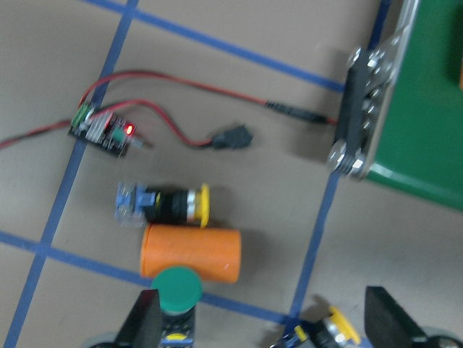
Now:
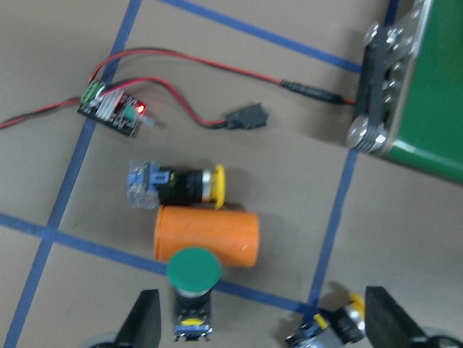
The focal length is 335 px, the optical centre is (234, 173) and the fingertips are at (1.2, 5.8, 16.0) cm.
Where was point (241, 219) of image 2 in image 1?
[224, 238]
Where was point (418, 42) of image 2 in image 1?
[397, 69]
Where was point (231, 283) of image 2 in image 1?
[215, 295]
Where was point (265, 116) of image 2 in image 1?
[250, 137]
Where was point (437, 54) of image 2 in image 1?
[415, 81]
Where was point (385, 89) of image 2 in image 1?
[365, 112]
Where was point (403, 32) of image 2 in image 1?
[385, 56]
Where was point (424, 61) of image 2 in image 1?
[401, 90]
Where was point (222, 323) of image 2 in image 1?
[206, 334]
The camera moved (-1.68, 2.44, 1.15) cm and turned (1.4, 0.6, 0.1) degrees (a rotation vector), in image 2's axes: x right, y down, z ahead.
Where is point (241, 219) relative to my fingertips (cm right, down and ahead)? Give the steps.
Same point in image 1: (224, 238)
Lens distortion: small
Corrected for the turn = (224, 238) rotated by (-1.4, -0.6, -0.1) degrees = (221, 247)
Shift in y = 247 - 219 = 28 px
Pixels from centre = 247 - 173 = 74 px
Depth = (focal length × move down - pixels from centre × move ahead) / shift = (335 × 2.44 - 74 × 1.15) / 28 = (817.4 - 85.1) / 28 = 732.3 / 28 = 26.2 cm
Right of the camera = (x - centre x) × depth / focal length = (241 - 234) × 26.2 / 335 = 0.5 cm
Down from the camera = (y - centre y) × depth / focal length = (219 - 173) × 26.2 / 335 = 3.6 cm
From the fingertips = (right, down, depth) - fingertips = (0.5, 3.6, 26.2) - (1.2, 5.8, 16.0) = (-0.7, -2.2, 10.2) cm
Would closing now pinch that exact spot? no
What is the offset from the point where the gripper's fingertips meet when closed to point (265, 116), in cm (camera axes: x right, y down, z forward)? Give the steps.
Same point in image 1: (250, 137)
Lens distortion: small
Corrected for the turn = (250, 137) rotated by (-1.4, -0.6, -0.1) degrees = (246, 145)
Shift in y = 145 - 116 = 29 px
Pixels from centre = 145 - 173 = -28 px
Depth = (focal length × move down - pixels from centre × move ahead) / shift = (335 × 2.44 - (-28) × 1.15) / 29 = (817.4 - (-32.2)) / 29 = 849.6 / 29 = 29.3 cm
Right of the camera = (x - centre x) × depth / focal length = (265 - 234) × 29.3 / 335 = 2.7 cm
Down from the camera = (y - centre y) × depth / focal length = (116 - 173) × 29.3 / 335 = -5.0 cm
From the fingertips = (right, down, depth) - fingertips = (2.7, -5.0, 29.3) - (1.2, 5.8, 16.0) = (1.5, -10.8, 13.3) cm
Would closing now pinch that exact spot? no
